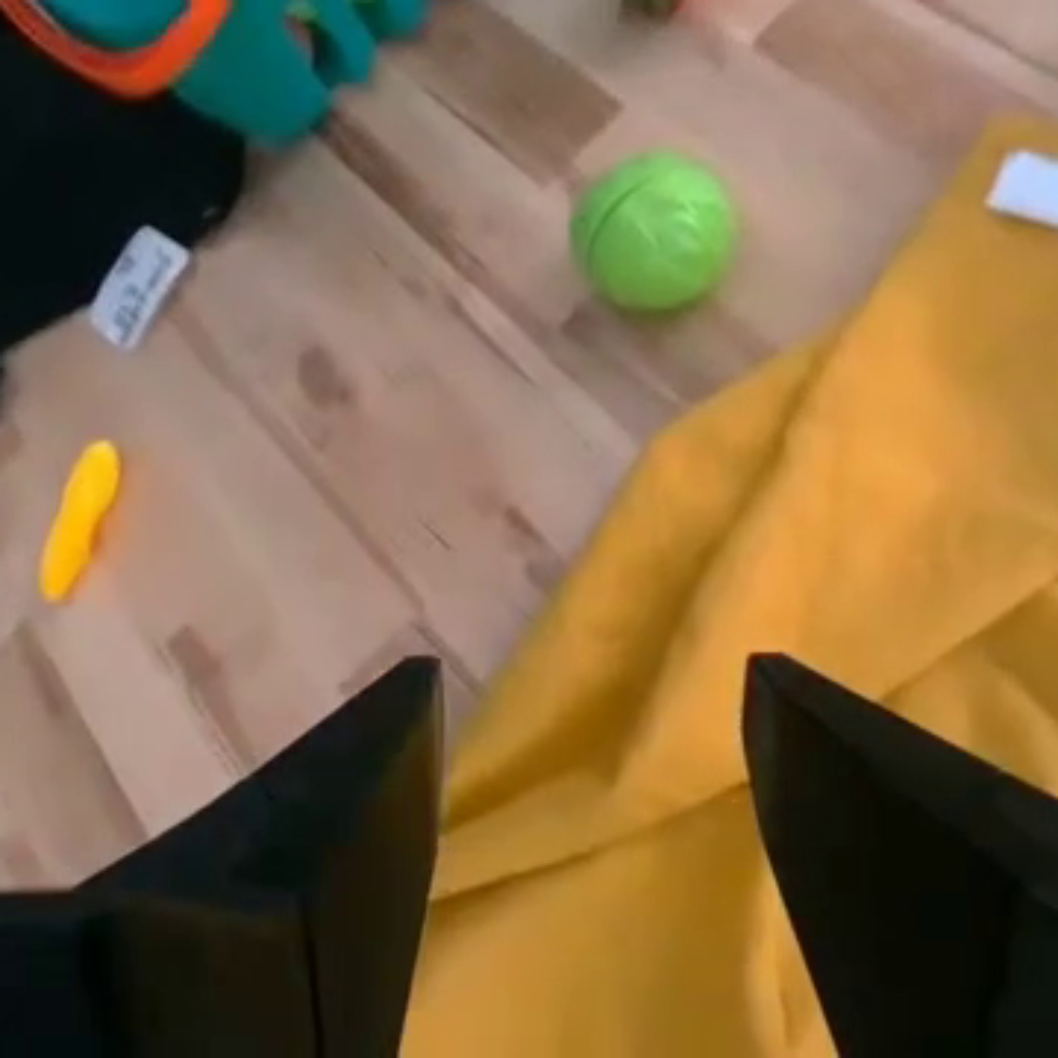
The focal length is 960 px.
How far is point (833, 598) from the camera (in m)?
0.26
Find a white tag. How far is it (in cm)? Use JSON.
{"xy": [154, 263], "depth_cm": 41.0}
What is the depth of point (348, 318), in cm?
37.1
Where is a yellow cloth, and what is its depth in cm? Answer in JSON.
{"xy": [1003, 509], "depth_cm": 25.4}
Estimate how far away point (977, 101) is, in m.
0.31
